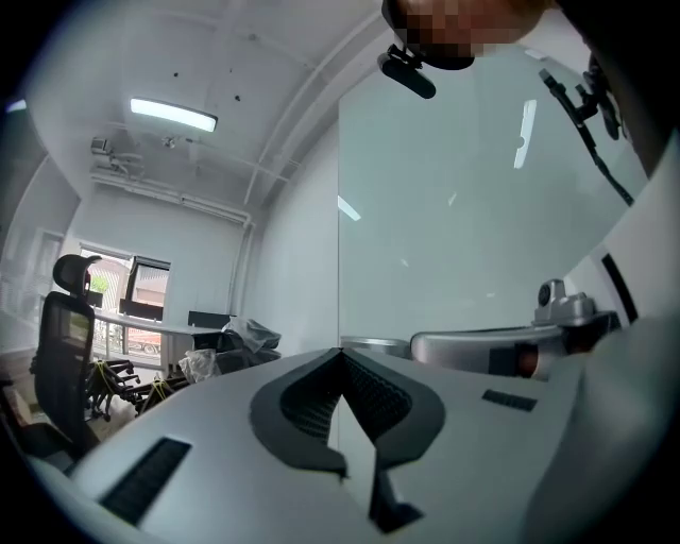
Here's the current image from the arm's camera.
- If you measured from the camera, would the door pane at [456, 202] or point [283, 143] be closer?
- the door pane at [456, 202]
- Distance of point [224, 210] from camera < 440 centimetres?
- yes
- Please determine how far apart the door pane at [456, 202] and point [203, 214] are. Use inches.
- 155.7 inches
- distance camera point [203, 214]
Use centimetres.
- 259.3 centimetres
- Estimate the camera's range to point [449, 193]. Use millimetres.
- 292 millimetres
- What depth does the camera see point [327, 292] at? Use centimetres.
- 117.2 centimetres
